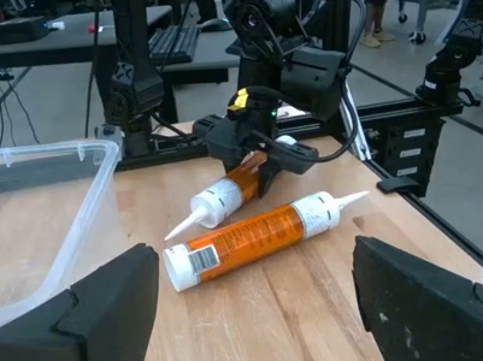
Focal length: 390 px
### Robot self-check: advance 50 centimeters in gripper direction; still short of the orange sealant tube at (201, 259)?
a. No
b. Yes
a. No

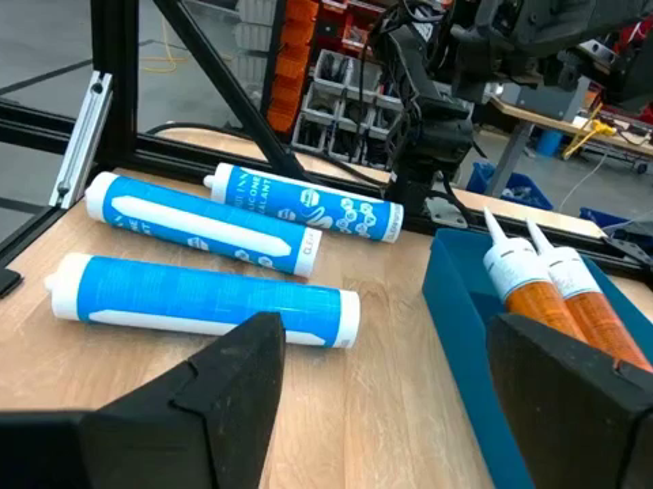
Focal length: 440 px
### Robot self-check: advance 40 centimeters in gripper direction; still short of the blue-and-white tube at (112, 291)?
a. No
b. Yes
a. No

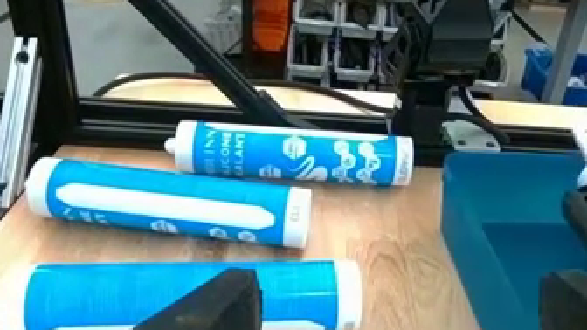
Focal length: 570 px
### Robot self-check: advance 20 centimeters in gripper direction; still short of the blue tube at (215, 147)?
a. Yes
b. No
a. Yes

